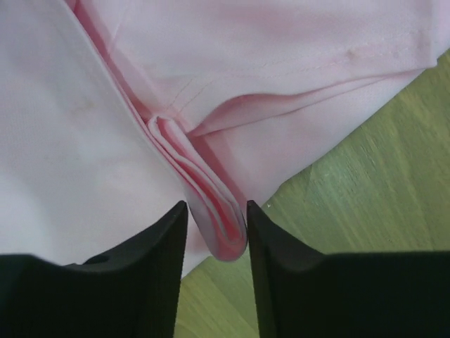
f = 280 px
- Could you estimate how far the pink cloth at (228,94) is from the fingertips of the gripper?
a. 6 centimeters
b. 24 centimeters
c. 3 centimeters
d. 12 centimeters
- a
